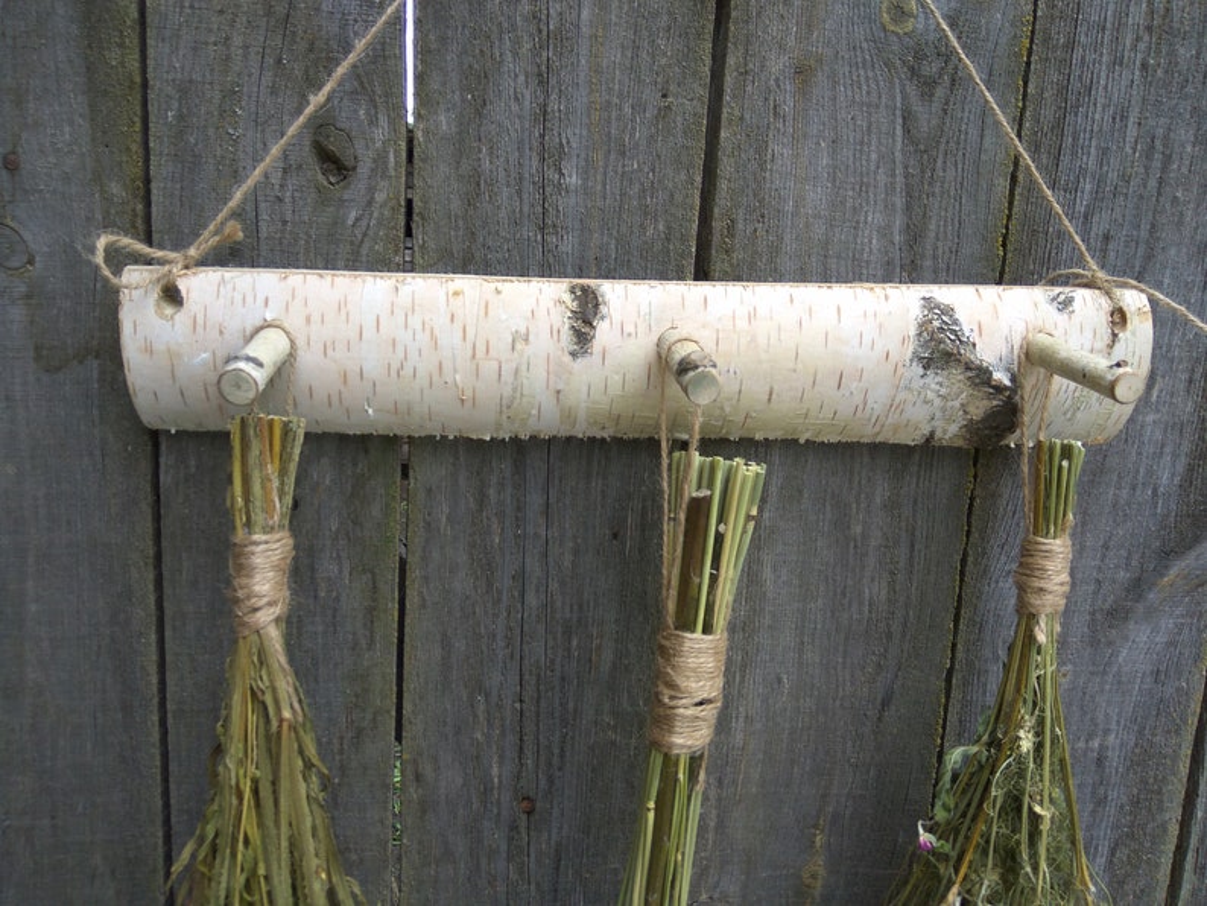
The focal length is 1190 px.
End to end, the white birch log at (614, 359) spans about 0.401 m.
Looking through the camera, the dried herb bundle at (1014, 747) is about 0.477 m away.
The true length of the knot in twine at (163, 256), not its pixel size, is 0.057 m.
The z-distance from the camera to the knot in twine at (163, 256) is 0.457 m.
